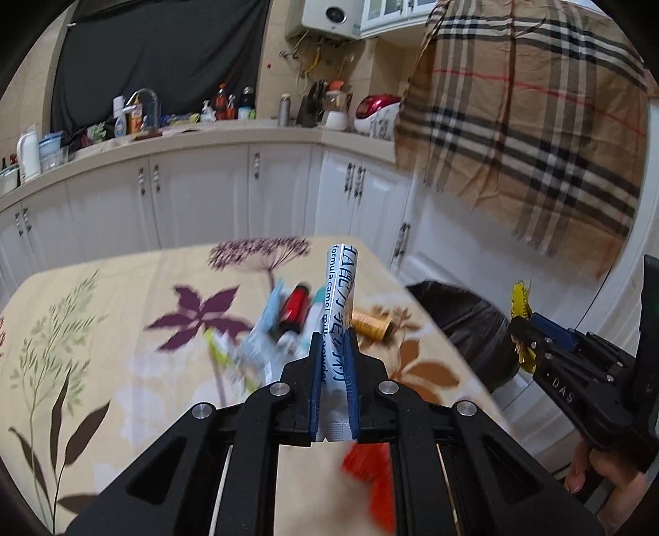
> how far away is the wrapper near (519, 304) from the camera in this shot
17.6 centimetres
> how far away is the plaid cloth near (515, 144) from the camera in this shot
34.7 centimetres
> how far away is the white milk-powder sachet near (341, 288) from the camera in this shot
12.5 centimetres
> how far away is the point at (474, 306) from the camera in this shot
48.9 centimetres
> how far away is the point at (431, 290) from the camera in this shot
51.2 centimetres
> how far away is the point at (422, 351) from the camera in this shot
25.9 centimetres
